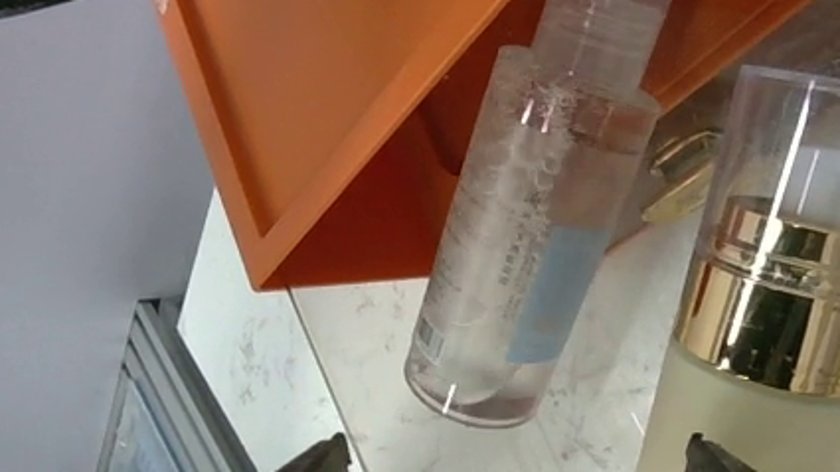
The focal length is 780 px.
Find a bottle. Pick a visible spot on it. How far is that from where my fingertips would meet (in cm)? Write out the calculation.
Where the fingertips would meet: at (516, 459), depth ≈ 14.9 cm
Bottle: at (566, 121), depth ≈ 17.6 cm
Ahead = object depth − fingertip depth = 17.6 − 14.9 = 2.7 cm
Right of the fingertips ≈ 1.1 cm
Down from the fingertips ≈ -7.3 cm
Total distance = √(ahead² + right² + down²) = √(2.7² + 1.1² + (-7.3)²) = 7.9 cm
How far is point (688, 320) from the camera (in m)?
0.158
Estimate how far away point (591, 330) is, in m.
0.321
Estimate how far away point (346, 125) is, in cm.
17.8
